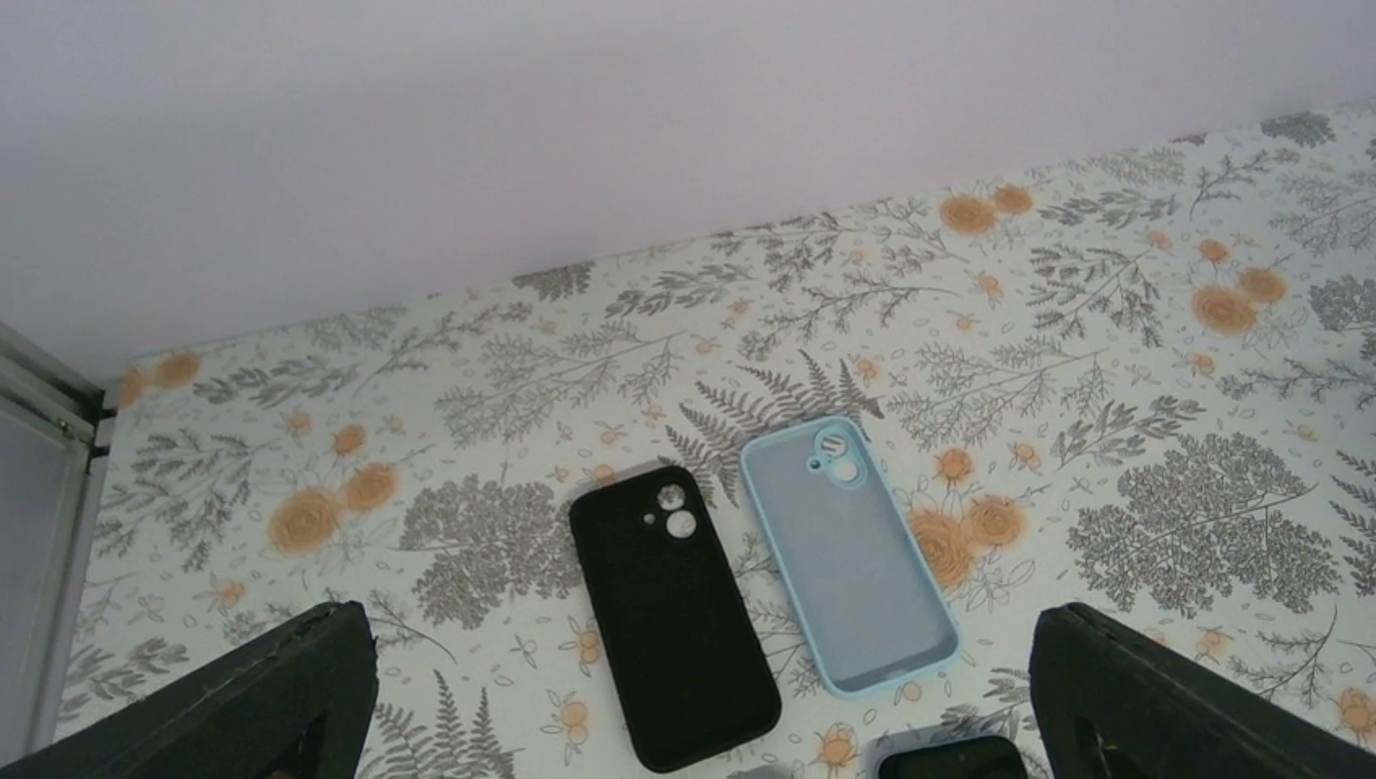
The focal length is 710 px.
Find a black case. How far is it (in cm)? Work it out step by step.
Pixel: (675, 625)
Endpoints: (602, 640), (740, 594)
Apparent size = sqrt((740 - 602)^2 + (640 - 594)^2) = 145 px
Actual size ≈ 7.7 cm
Distance = focal length * actual size / apparent size = 710 * 7.7 / 145 = 37.7 cm
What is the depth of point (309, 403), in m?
0.453
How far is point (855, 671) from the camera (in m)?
0.361
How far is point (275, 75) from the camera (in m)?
0.344
